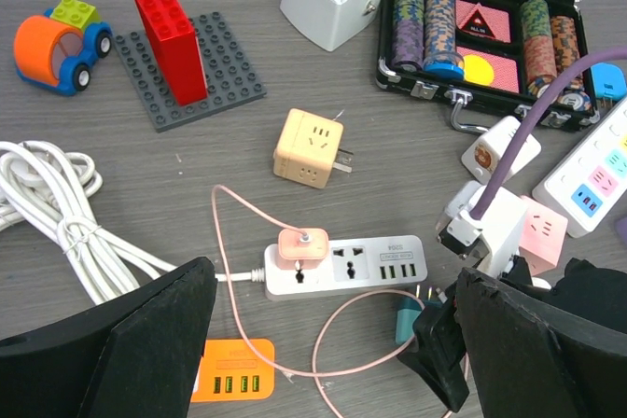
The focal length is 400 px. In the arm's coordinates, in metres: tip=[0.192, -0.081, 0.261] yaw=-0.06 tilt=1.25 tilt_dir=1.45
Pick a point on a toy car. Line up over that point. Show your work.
Toy car: pixel (62, 37)
Going straight down, the gripper lands at: (284, 340)
Error right in the image ≈ -0.235 m
Error up in the image ≈ 0.273 m
Image right, in the arm's axes = (cos(yaw), sin(yaw)) = (cos(-0.06), sin(-0.06)) = (0.998, -0.060)
Image up, in the arm's axes = (-sin(yaw), cos(yaw)) = (0.060, 0.998)
Move = error right * image right + error up * image up = -0.235 * (0.998, -0.060) + 0.273 * (0.060, 0.998) = (-0.218, 0.287) m
Target = tip + move = (0.192, -0.081) + (-0.218, 0.287) = (-0.026, 0.206) m
Length of the move = sqrt((-0.218)^2 + 0.287^2) = 0.360 m
Lined up before moving (within 0.02 m)? 0.360 >= 0.02, so no
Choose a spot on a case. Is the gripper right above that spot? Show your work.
Case: pixel (471, 97)
Going straight down, the gripper lands at: (284, 340)
Error right in the image ≈ 0.207 m
Error up in the image ≈ 0.287 m
Image right, in the arm's axes = (cos(yaw), sin(yaw)) = (cos(-0.06), sin(-0.06)) = (0.998, -0.060)
Image up, in the arm's axes = (-sin(yaw), cos(yaw)) = (0.060, 0.998)
Move = error right * image right + error up * image up = 0.207 * (0.998, -0.060) + 0.287 * (0.060, 0.998) = (0.224, 0.274) m
Target = tip + move = (0.192, -0.081) + (0.224, 0.274) = (0.416, 0.193) m
Length of the move = sqrt(0.224^2 + 0.274^2) = 0.354 m
Lined up (within 0.02 m)? 0.354 >= 0.02, so no
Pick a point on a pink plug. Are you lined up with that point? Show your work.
Pink plug: pixel (546, 223)
Going straight down, the gripper lands at: (284, 340)
Error right in the image ≈ 0.259 m
Error up in the image ≈ 0.118 m
Image right, in the arm's axes = (cos(yaw), sin(yaw)) = (cos(-0.06), sin(-0.06)) = (0.998, -0.060)
Image up, in the arm's axes = (-sin(yaw), cos(yaw)) = (0.060, 0.998)
Move = error right * image right + error up * image up = 0.259 * (0.998, -0.060) + 0.118 * (0.060, 0.998) = (0.266, 0.102) m
Target = tip + move = (0.192, -0.081) + (0.266, 0.102) = (0.458, 0.021) m
Length of the move = sqrt(0.266^2 + 0.102^2) = 0.285 m
Lined up (within 0.02 m)? 0.285 >= 0.02, so no
